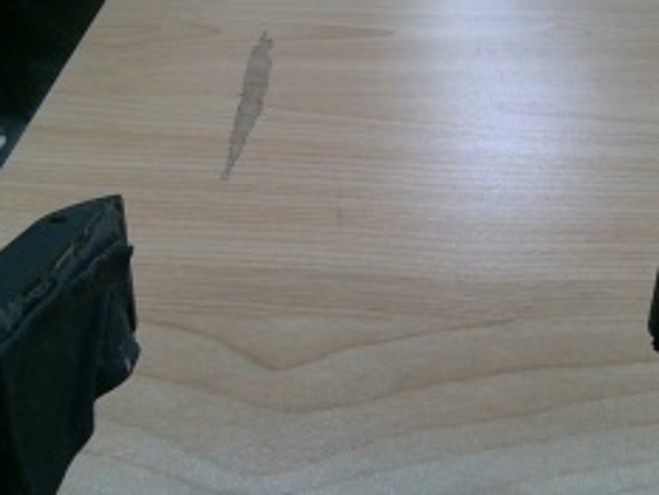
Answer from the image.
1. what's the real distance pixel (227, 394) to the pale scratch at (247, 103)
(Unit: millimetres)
115 millimetres
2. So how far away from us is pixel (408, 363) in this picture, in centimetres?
14.4 centimetres
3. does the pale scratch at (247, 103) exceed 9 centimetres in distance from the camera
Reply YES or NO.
YES
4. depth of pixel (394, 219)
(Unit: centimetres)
17.6 centimetres
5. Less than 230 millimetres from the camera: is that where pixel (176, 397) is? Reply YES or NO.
YES
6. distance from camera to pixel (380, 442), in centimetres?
13.0 centimetres
